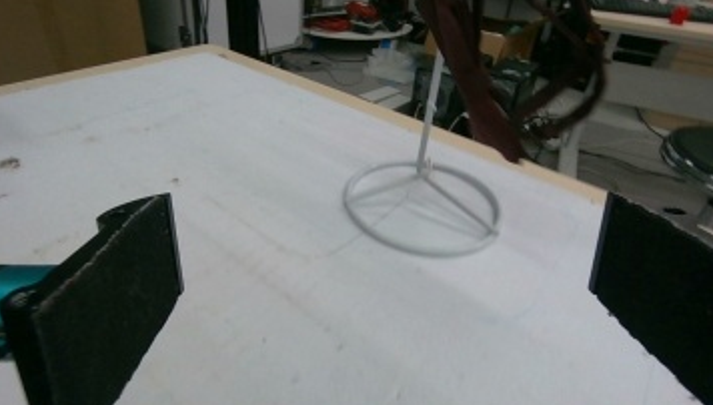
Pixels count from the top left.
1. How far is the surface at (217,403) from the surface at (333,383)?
6.1 cm
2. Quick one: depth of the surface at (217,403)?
22.2 cm
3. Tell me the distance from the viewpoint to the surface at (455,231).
35.7 cm
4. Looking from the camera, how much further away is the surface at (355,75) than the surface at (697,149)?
160.8 cm
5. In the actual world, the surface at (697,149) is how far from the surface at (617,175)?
88.0 cm
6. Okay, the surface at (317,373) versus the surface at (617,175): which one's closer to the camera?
the surface at (317,373)
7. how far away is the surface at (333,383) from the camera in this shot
23.7 cm
